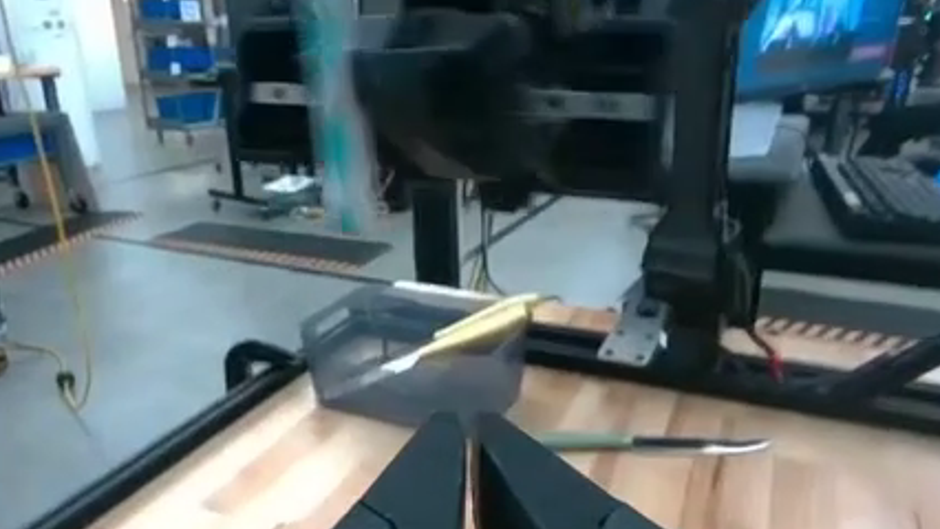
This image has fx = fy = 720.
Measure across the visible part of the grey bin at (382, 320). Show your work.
True size: about 20.2 cm
Edge pixels: (305, 355), (521, 355)
Size in the image = 521 - 305 = 216 px
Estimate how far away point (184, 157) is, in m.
6.341
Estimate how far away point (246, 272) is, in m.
3.854
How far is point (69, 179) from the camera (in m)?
5.065
